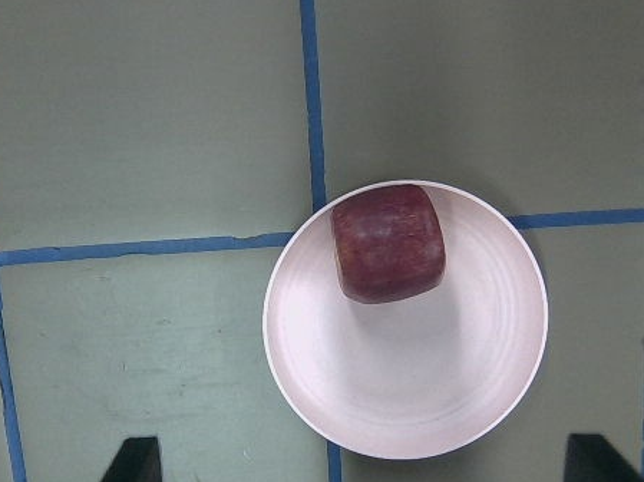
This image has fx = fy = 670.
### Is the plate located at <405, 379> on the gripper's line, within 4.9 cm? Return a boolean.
false

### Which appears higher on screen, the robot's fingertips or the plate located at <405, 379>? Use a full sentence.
The plate located at <405, 379> is higher in the frame.

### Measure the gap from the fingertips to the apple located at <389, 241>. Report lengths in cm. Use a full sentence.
From the end effector fingertips to the apple located at <389, 241> it is 25.0 cm.

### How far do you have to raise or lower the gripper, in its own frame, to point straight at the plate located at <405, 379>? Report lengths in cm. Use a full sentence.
The up/down move of the end effector in its own frame that lines it up with the plate located at <405, 379> is 9.5 cm down.

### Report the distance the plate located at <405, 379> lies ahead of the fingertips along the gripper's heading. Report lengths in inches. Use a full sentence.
Ignoring sideways offset, the plate located at <405, 379> is ahead of the fingertips along the gripper's pointing direction by 12.7 in.

